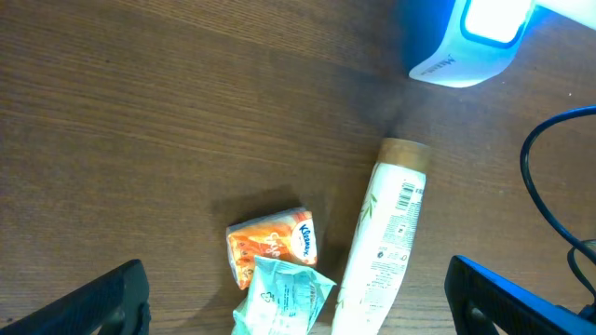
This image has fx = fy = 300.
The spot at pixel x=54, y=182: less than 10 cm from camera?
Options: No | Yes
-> No
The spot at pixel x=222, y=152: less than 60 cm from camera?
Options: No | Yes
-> Yes
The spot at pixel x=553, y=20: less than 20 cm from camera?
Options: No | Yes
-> No
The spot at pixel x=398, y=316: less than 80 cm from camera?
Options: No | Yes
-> Yes
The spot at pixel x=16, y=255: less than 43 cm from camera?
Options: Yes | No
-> Yes
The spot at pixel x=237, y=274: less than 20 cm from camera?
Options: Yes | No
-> No
